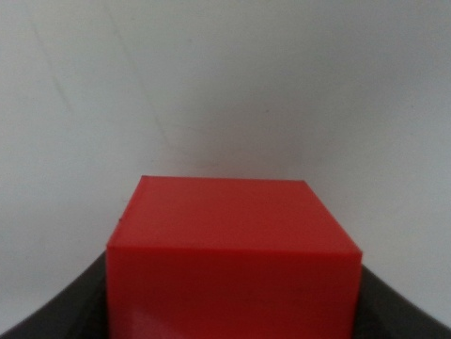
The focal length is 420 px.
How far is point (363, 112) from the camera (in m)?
0.15
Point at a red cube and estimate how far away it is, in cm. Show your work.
Position in the image: (233, 257)
Opposite edges: (106, 257), (361, 257)
Size in the image = 361 − 106 = 255 px
True size ≈ 5.4 cm
Depth = focal length × true size / size in the image = 420 × 5.4 / 255 = 8.9 cm
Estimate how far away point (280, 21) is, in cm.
14.1
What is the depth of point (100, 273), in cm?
9.8
